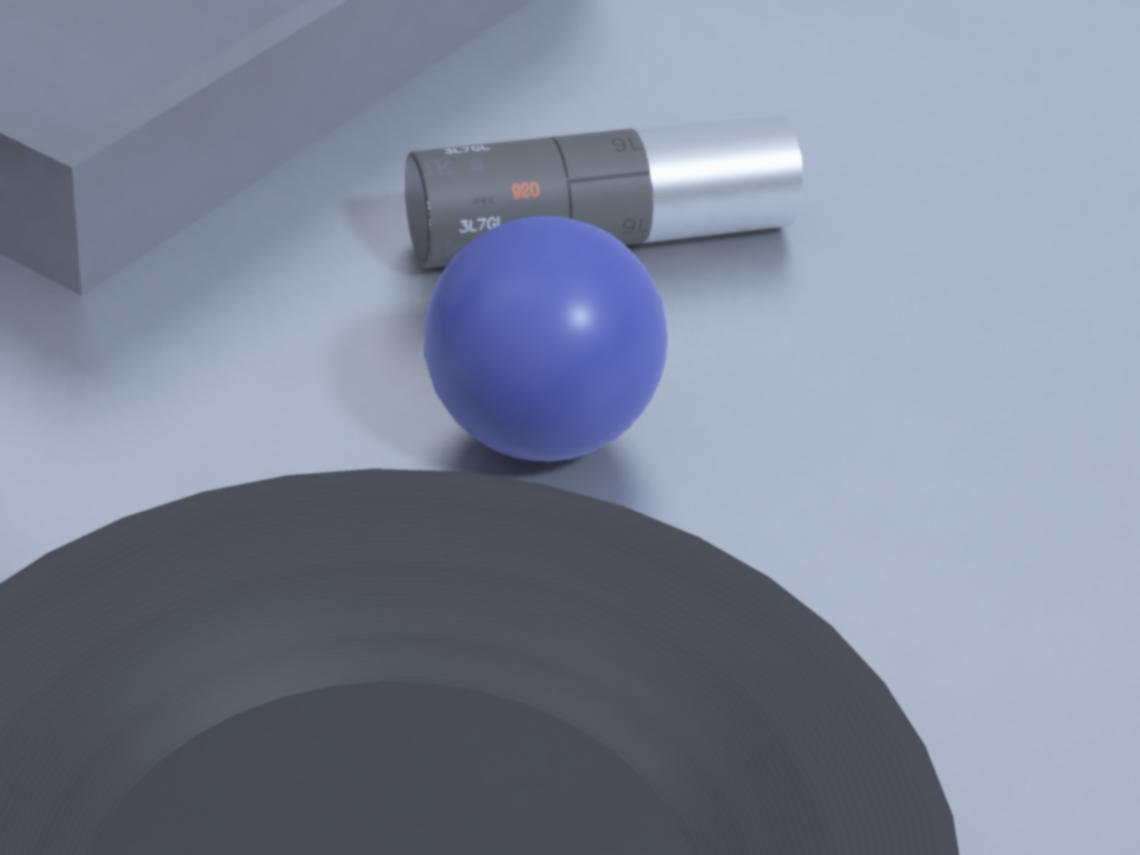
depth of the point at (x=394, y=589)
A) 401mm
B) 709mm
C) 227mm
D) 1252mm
A
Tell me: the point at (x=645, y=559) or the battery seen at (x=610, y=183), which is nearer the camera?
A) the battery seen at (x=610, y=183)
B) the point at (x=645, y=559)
B
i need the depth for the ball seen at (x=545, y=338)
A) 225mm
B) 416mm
B
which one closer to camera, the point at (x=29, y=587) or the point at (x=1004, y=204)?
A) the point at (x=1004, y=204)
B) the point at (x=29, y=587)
B
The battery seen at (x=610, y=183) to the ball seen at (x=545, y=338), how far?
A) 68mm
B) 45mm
A
